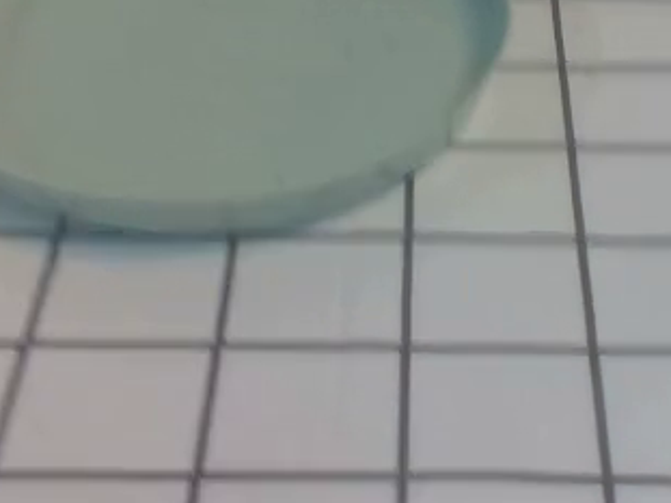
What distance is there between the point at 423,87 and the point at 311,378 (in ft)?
0.407

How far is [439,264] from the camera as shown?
373mm

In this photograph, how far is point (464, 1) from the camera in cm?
45.6

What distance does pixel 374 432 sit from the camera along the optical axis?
33.2 cm

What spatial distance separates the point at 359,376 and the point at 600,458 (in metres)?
0.067

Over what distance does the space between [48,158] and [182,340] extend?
8.6 centimetres

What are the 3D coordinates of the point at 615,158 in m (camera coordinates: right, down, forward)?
(0.087, -0.029, 0.402)

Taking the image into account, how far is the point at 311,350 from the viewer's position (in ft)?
1.158

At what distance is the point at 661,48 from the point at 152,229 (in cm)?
18.7

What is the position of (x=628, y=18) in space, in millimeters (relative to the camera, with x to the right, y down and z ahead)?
(104, -83, 456)

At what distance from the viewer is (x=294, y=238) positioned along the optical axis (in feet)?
1.261

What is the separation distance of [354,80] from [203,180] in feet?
0.215

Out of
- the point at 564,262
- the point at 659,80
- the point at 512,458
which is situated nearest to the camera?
the point at 512,458

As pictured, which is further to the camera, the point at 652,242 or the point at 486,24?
the point at 486,24

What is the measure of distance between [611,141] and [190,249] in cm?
13.5

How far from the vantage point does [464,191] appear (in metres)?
0.395

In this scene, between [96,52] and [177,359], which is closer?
[177,359]

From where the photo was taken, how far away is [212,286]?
0.372 metres

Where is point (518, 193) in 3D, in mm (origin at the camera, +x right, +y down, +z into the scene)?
(55, -18, 393)

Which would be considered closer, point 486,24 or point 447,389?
point 447,389

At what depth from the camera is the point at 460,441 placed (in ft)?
1.080

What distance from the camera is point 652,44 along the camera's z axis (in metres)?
0.445

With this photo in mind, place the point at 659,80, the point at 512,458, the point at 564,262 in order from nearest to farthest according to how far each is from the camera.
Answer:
the point at 512,458 < the point at 564,262 < the point at 659,80
